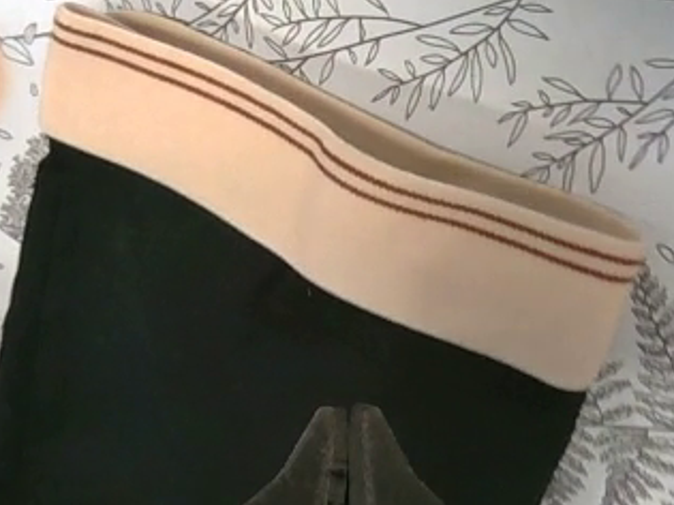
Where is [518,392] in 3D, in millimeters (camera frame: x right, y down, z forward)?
(41, 32, 188)

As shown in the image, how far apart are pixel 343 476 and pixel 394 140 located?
0.101m

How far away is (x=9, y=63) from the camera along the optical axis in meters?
0.243

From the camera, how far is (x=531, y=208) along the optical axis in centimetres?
16.5

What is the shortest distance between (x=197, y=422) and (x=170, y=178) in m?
0.073

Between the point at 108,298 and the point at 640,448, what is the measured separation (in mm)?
148

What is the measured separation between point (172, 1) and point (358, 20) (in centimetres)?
5.1

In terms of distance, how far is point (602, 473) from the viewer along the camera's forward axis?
197 millimetres

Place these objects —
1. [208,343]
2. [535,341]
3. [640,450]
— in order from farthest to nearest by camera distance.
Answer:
[208,343] → [640,450] → [535,341]

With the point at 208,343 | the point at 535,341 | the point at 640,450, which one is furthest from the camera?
the point at 208,343

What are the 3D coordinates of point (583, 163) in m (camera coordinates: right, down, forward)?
(0.053, -0.019, 0.183)

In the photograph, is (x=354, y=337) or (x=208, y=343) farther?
(x=208, y=343)

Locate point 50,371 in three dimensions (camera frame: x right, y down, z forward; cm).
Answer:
(-8.8, 3.7, 25.8)

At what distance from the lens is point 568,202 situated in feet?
0.581

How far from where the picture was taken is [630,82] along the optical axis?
0.175m

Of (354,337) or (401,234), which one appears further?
(354,337)

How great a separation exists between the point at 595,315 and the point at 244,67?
0.101 m

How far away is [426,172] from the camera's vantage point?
0.172m

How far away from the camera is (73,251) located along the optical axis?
24.2 cm

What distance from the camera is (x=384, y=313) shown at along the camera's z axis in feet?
0.588

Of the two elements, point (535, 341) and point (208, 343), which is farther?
point (208, 343)

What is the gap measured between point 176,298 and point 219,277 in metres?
0.017

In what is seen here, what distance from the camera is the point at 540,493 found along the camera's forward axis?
196mm
